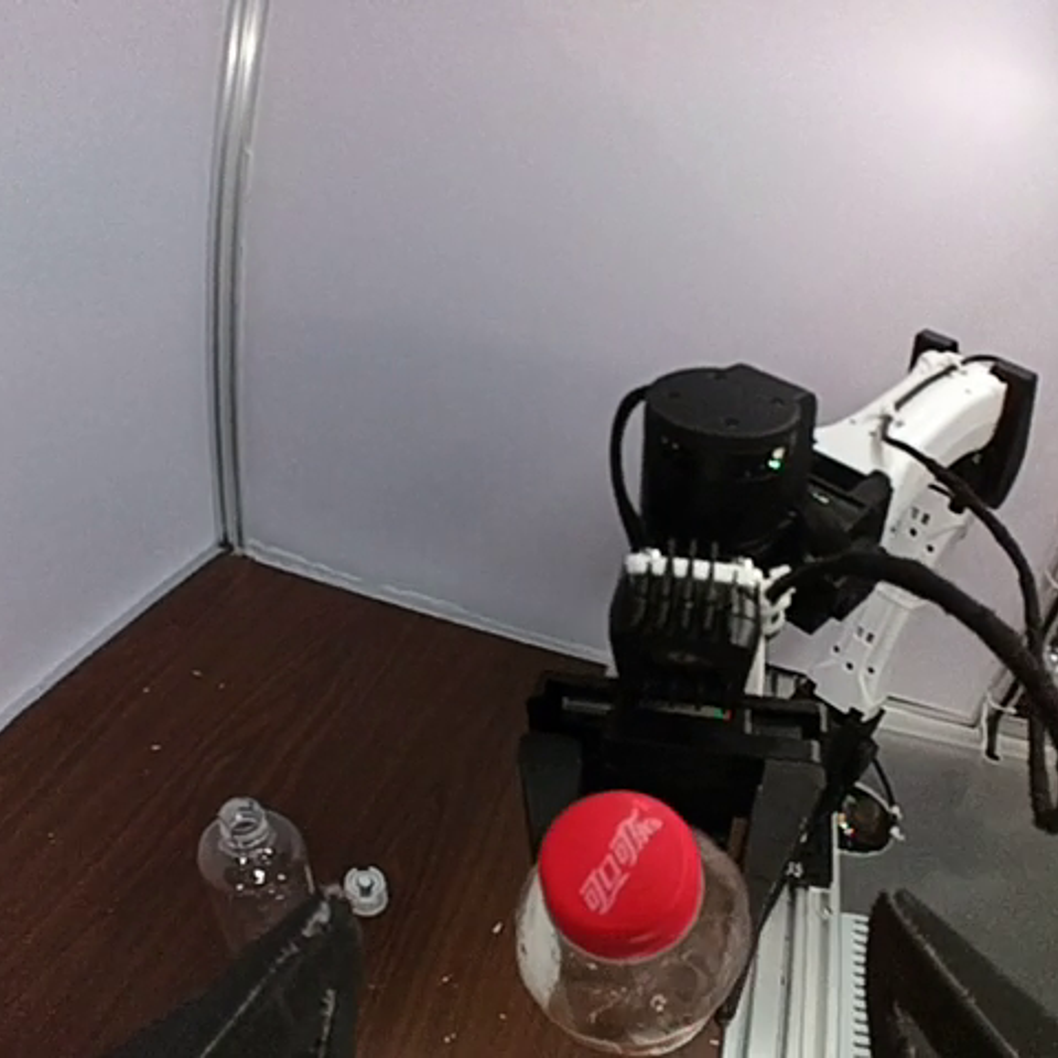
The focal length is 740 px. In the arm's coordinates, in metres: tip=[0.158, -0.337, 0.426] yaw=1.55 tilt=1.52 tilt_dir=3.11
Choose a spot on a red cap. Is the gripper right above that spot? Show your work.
Red cap: pixel (622, 873)
Where the gripper would land: below the image
Gap right in the image ≈ 0.005 m
Gap up in the image ≈ 0.022 m
Image right, in the arm's axes = (cos(yaw), sin(yaw)) = (cos(1.55), sin(1.55)) = (0.021, 1.000)
Image up, in the arm's axes = (-sin(yaw), cos(yaw)) = (-1.000, 0.021)
Move = gap right · image right + gap up · image up = 0.005 · (0.021, 1.000) + 0.022 · (-1.000, 0.021) = (-0.022, 0.005) m
Goal = tip + move = (0.158, -0.337) + (-0.022, 0.005) = (0.136, -0.332) m
Distance to move = √((-0.022)² + 0.005²) = 0.023 m
Lined up (within 0.02 m)? 0.023 ≥ 0.02, so no
